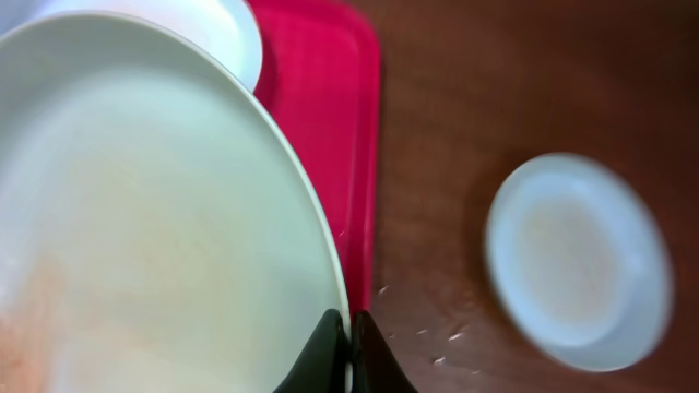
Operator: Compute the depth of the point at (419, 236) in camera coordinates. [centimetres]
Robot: 29.2
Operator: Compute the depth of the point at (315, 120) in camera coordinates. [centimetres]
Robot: 29.8
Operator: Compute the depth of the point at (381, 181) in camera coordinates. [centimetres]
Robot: 29.9
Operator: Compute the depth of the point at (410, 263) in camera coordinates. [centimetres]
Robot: 28.3
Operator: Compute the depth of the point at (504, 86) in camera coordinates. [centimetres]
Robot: 37.0
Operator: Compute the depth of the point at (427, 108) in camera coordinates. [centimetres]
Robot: 33.5
